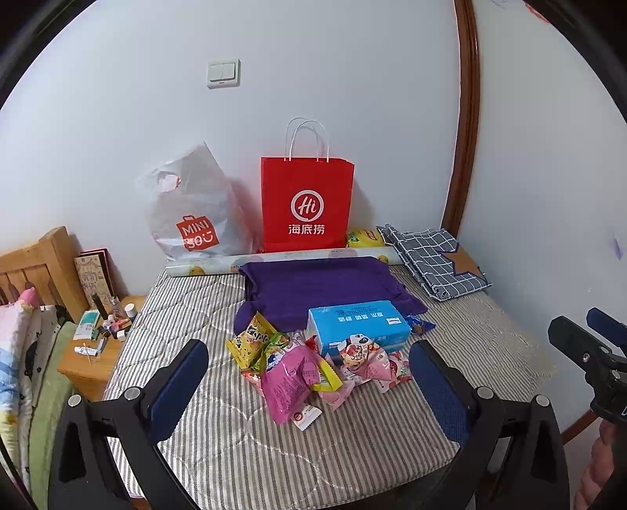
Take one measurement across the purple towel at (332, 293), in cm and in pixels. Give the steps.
Actual size ~ 34.0 cm
Opposite edges: (247, 298), (406, 290)
Size in pixels = sqrt((406 - 247)**2 + (298 - 290)**2) = 159 px
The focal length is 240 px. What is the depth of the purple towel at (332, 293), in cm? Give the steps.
Depth = focal length * actual size / size in pixels = 240 * 34.0 / 159 = 51.3 cm
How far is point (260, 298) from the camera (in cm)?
50.1
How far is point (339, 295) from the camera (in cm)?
52.6
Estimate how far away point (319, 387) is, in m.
0.279
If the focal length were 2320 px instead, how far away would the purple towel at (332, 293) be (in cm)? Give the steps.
Depth = focal length * actual size / size in pixels = 2320 * 34.0 / 159 = 496.1 cm
